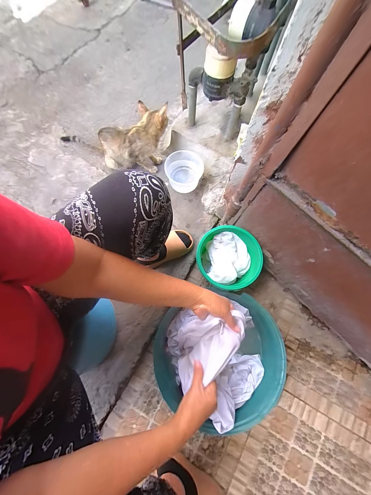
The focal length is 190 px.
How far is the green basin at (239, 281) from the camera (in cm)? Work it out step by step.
Opposite edges: (196, 259), (263, 259)
Actual span ≈ 22.0 cm
Span in pixels = 263 − 196 = 67 px
Depth = focal length × actual span ÷ span in pixels = 190 × 22.0 ÷ 67 = 62.4 cm
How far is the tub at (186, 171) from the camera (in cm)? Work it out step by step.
Opposite edges: (183, 150), (183, 193)
Actual span ≈ 17.0 cm
Span in pixels = 193 − 150 = 43 px
Depth = focal length × actual span ÷ span in pixels = 190 × 17.0 ÷ 43 = 75.1 cm
